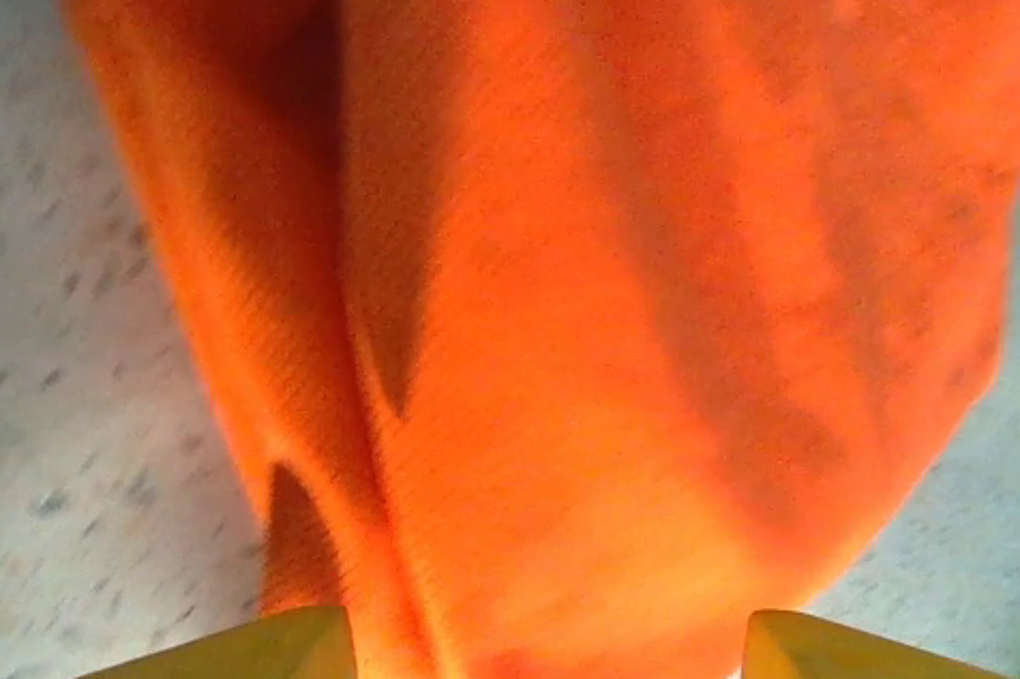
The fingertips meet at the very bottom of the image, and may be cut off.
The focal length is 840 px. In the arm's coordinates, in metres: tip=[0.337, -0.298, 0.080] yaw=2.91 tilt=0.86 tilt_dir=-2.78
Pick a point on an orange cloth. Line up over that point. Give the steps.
Orange cloth: at (575, 168)
Where the gripper would land: (395, 589)
Offset right in the picture: about 0.018 m
Offset up in the picture: about 0.058 m
Picture right, in the arm's axes = (cos(yaw), sin(yaw)) = (cos(2.91), sin(2.91)) = (-0.973, 0.230)
Picture up, in the arm's axes = (-sin(yaw), cos(yaw)) = (-0.230, -0.973)
Move = offset right * picture right + offset up * picture up = 0.018 * (-0.973, 0.230) + 0.058 * (-0.230, -0.973) = (-0.031, -0.052) m
New position = tip + move = (0.337, -0.298) + (-0.031, -0.052) = (0.306, -0.350) m
Distance to move = sqrt((-0.031)^2 + (-0.052)^2) = 0.061 m
Lined up before moving (within 0.02 m)? 0.061 >= 0.02, so no
